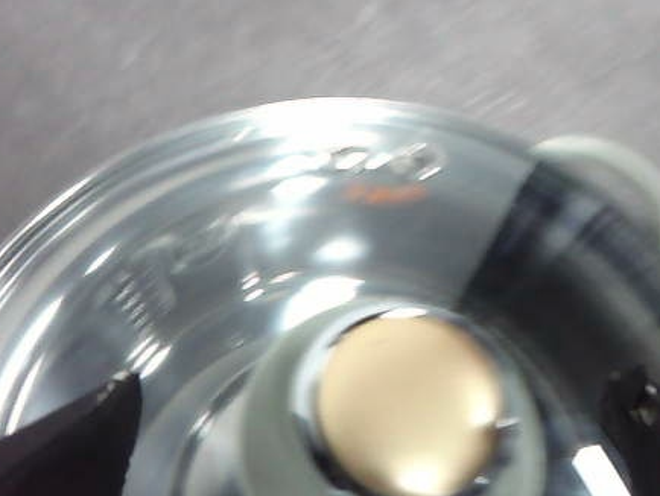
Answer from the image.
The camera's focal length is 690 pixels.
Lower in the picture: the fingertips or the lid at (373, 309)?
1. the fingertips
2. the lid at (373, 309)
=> 1
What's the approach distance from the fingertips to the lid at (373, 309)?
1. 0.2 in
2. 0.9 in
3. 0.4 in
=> 2
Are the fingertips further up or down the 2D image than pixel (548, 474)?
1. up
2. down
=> 1
